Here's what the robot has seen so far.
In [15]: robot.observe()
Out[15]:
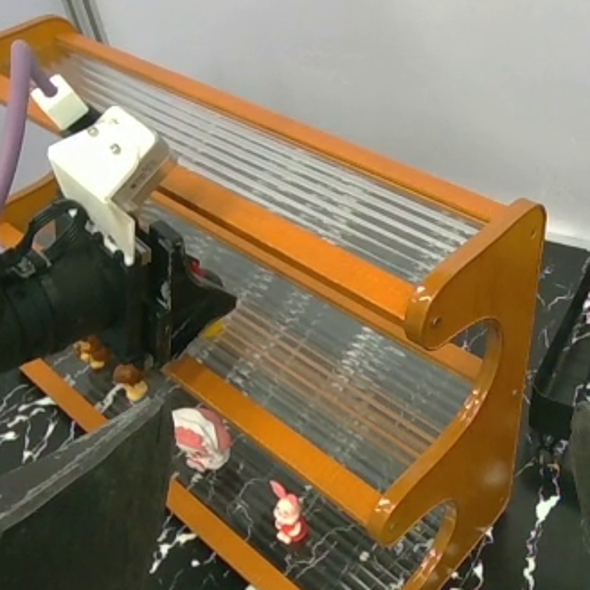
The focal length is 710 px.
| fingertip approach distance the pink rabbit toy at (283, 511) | 15.3cm |
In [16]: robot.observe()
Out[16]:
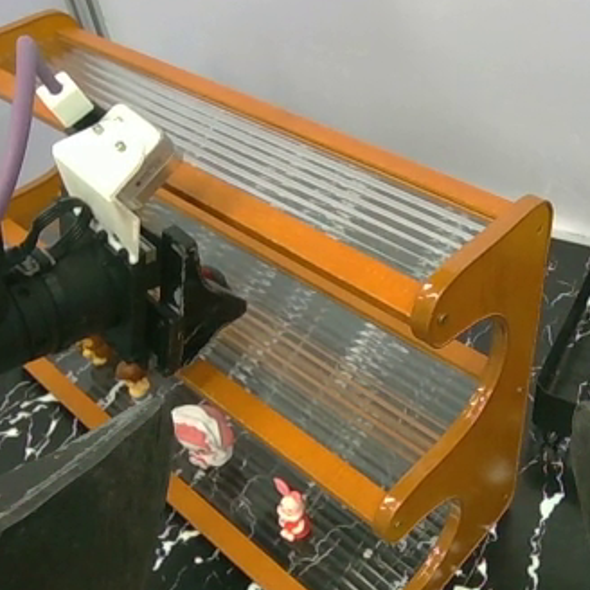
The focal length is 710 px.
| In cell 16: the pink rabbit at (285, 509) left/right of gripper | left |
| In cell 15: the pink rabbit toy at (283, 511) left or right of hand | left |
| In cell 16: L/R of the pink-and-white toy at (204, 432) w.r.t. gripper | left |
